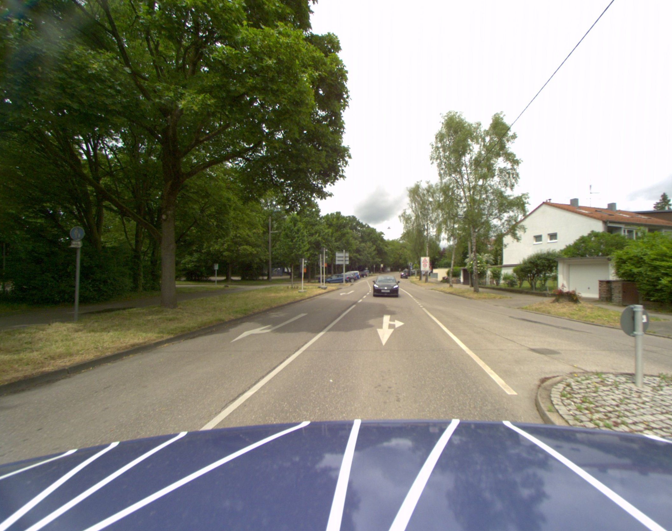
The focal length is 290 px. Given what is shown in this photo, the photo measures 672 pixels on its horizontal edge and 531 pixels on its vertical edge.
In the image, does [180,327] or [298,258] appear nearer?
[180,327]

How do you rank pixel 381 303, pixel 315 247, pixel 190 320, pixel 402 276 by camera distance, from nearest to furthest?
pixel 190 320
pixel 381 303
pixel 315 247
pixel 402 276

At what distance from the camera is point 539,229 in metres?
33.7

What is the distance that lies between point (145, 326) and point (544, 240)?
39.2 meters

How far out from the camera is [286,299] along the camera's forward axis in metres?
17.0

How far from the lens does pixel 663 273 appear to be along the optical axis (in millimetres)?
10445

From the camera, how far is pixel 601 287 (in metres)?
14.9

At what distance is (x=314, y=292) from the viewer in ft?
74.2

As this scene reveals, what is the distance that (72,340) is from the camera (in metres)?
7.30

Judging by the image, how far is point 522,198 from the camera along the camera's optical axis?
18297 mm

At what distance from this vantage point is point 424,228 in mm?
42659

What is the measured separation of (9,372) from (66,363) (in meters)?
0.67

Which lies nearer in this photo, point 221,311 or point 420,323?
point 420,323

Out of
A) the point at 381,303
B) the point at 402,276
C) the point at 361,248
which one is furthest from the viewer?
the point at 361,248

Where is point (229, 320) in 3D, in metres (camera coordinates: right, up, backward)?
(-3.60, -1.89, -10.26)

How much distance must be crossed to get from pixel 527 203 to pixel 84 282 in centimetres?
2521

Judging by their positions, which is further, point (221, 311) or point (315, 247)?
point (315, 247)

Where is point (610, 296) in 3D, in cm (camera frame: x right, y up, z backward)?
(1507, -172, -1468)

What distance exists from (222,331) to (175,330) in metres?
1.28

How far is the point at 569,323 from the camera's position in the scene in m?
9.90

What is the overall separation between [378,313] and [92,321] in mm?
9809

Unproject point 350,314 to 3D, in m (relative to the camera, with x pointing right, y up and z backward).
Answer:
(0.69, -2.09, -12.12)

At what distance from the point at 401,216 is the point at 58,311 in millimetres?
43282
